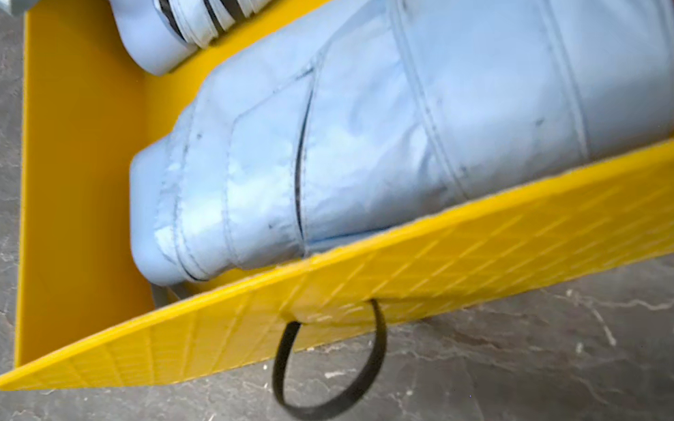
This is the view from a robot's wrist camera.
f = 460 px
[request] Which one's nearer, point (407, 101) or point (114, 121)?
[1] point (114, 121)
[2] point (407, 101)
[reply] [2] point (407, 101)
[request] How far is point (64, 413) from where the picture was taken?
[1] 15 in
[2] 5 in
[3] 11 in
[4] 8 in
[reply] [4] 8 in
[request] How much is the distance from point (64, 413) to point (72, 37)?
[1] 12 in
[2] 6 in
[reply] [2] 6 in
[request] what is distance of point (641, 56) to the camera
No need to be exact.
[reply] 4 in
